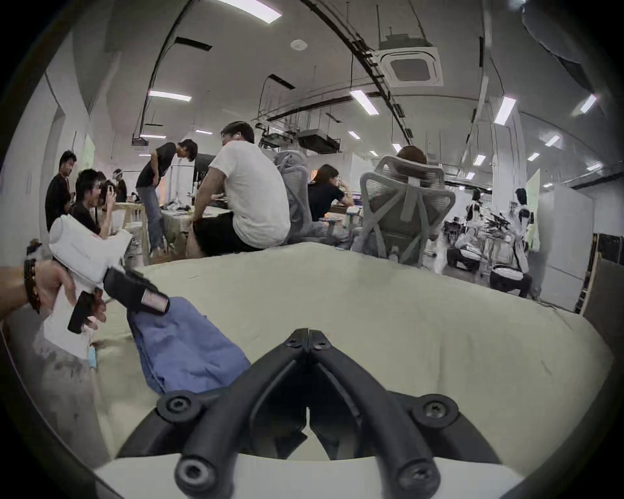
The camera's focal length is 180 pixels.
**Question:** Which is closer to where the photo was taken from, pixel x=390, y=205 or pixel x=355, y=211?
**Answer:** pixel x=390, y=205

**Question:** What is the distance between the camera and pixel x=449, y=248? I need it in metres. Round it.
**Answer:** 2.9

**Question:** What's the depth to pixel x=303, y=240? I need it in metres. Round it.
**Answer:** 1.5

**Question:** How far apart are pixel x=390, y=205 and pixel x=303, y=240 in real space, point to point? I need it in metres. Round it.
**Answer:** 0.8

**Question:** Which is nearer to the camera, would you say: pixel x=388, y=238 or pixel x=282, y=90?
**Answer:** pixel x=388, y=238

